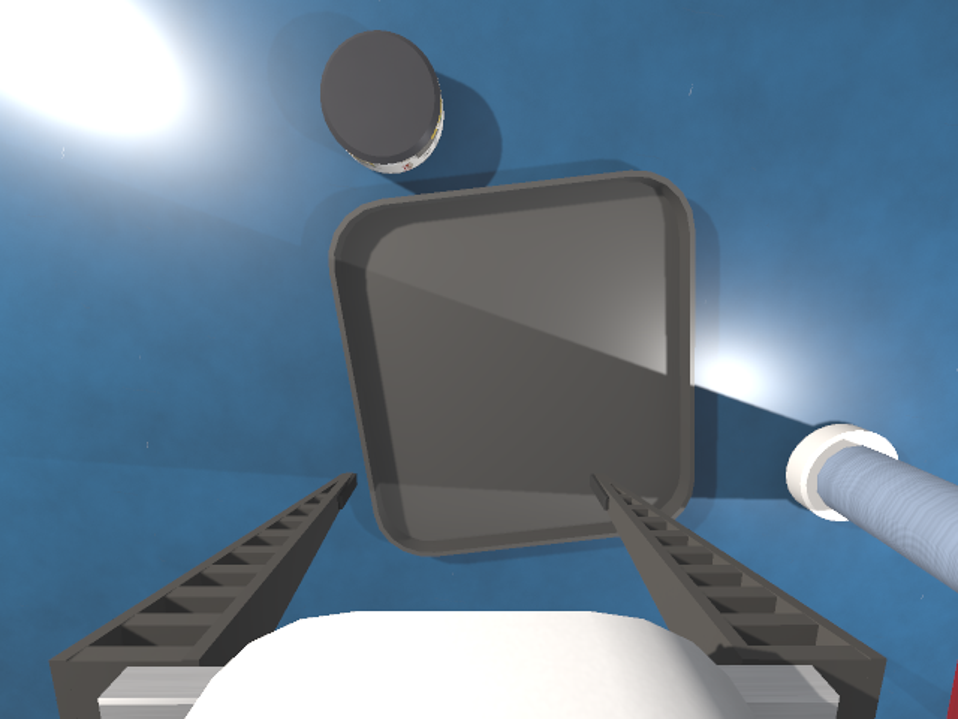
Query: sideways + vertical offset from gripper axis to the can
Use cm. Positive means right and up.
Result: -6.4, 19.9
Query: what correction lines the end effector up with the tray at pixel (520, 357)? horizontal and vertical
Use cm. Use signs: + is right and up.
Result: 4.0, 1.2
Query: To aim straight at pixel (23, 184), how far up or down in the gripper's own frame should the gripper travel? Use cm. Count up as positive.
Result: 15.3
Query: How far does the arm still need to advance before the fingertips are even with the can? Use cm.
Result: 16.6
